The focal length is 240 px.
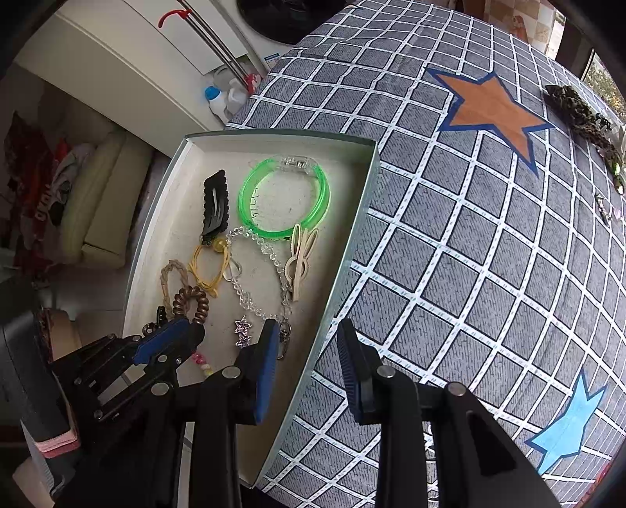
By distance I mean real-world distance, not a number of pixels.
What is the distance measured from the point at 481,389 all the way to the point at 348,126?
0.821 ft

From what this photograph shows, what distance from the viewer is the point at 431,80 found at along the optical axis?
17.3 cm

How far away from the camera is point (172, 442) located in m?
0.05

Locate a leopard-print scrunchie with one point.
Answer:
(578, 109)

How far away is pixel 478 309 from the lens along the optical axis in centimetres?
14.0

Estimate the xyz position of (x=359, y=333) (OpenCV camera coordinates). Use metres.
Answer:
(0.038, 0.048, 0.166)

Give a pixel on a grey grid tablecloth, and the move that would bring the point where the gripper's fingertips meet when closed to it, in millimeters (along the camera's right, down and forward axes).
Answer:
[469,254], offset (119, -45, 18)

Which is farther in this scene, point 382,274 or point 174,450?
point 382,274

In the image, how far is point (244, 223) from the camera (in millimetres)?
189

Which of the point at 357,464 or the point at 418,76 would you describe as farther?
the point at 418,76

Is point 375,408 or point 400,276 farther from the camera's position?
point 400,276

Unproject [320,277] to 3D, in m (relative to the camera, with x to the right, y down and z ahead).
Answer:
(0.010, 0.008, 0.177)

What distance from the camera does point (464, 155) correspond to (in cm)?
15.7

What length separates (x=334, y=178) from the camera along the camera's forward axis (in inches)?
7.28

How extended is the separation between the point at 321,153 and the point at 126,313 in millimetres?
263

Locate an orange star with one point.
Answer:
[488, 109]

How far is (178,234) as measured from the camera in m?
0.24

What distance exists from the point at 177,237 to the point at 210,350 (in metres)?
0.13

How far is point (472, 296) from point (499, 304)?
2.6 cm

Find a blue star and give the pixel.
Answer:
(567, 426)

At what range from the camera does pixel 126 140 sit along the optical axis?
80.3 cm
